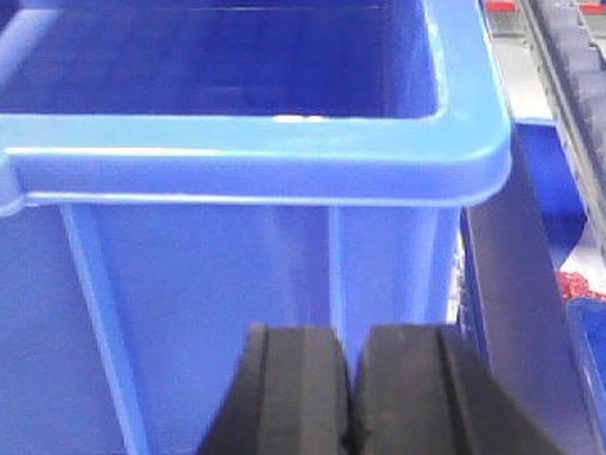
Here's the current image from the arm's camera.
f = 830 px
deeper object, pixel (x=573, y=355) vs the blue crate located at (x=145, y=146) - Pixel (x=573, y=355)
